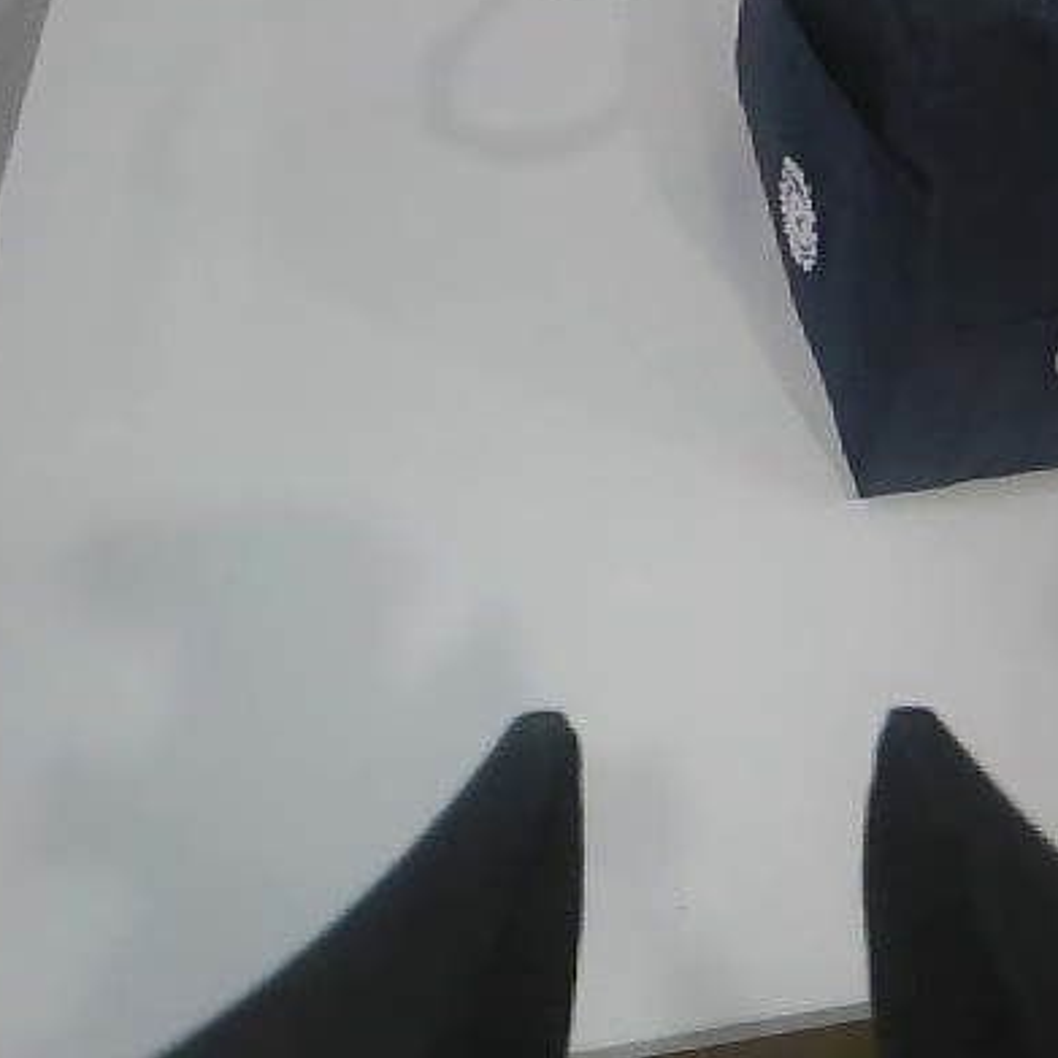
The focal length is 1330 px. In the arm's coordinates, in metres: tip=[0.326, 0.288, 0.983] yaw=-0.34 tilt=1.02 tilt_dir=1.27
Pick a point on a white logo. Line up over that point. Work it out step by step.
White logo: pixel (796, 209)
Where the gripper would land: below the picture
Gap right in the picture ≈ 0.015 m
Gap up in the picture ≈ 0.270 m
Picture right, in the arm's axes = (cos(yaw), sin(yaw)) = (cos(-0.34), sin(-0.34)) = (0.943, -0.333)
Picture up, in the arm's axes = (-sin(yaw), cos(yaw)) = (0.333, 0.943)
Move = gap right · picture right + gap up · picture up = 0.015 · (0.943, -0.333) + 0.270 · (0.333, 0.943) = (0.104, 0.250) m
Goal = tip + move = (0.326, 0.288) + (0.104, 0.250) = (0.430, 0.538) m
Distance to move = √(0.104² + 0.250²) = 0.271 m
Already lined up (within 0.02 m)? 0.271 ≥ 0.02, so no
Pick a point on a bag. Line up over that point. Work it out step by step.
Bag: pixel (1021, 93)
Where the gripper would land: below the picture
Gap right in the picture ≈ 0.067 m
Gap up in the picture ≈ 0.220 m
Picture right, in the arm's axes = (cos(yaw), sin(yaw)) = (cos(-0.34), sin(-0.34)) = (0.943, -0.333)
Picture up, in the arm's axes = (-sin(yaw), cos(yaw)) = (0.333, 0.943)
Move = gap right · picture right + gap up · picture up = 0.067 · (0.943, -0.333) + 0.220 · (0.333, 0.943) = (0.136, 0.185) m
Goal = tip + move = (0.326, 0.288) + (0.136, 0.185) = (0.462, 0.473) m
Distance to move = √(0.136² + 0.185²) = 0.230 m
Already lined up (within 0.02 m)? 0.230 ≥ 0.02, so no
